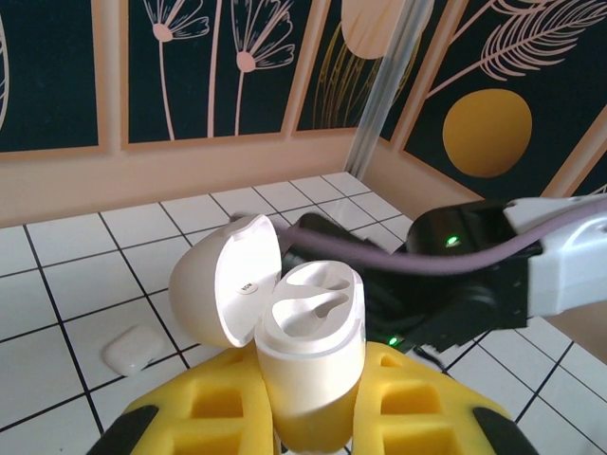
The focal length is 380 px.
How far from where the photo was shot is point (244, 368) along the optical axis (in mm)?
75

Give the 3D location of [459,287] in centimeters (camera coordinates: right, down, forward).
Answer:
(8.9, 3.3, 21.1)

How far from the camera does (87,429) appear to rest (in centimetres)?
35.3

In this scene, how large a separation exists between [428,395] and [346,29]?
785mm

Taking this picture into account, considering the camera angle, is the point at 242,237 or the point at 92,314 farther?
the point at 92,314

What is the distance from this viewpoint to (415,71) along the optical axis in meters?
0.838

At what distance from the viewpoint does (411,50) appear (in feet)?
2.724

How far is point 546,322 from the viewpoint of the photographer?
26.73 inches

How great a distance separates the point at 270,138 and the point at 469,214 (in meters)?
0.576

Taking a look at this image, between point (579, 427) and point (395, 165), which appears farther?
point (395, 165)

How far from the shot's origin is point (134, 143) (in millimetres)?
584

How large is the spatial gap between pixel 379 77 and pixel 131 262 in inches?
26.61

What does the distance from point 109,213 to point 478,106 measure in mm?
726

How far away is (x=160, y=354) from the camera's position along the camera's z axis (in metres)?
0.436

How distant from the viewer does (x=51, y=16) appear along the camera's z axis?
1.416 feet

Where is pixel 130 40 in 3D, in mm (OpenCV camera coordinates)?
(-229, -254, 497)

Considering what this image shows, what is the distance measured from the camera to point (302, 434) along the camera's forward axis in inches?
2.90

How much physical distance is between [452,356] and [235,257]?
1.823 ft

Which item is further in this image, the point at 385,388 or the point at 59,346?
the point at 59,346

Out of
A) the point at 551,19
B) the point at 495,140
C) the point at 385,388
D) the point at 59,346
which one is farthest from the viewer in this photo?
the point at 495,140

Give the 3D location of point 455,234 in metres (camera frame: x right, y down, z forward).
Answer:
(0.096, 0.003, 0.234)

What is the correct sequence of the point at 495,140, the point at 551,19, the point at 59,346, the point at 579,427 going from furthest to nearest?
the point at 495,140, the point at 551,19, the point at 579,427, the point at 59,346

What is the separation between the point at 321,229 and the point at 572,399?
0.546 m
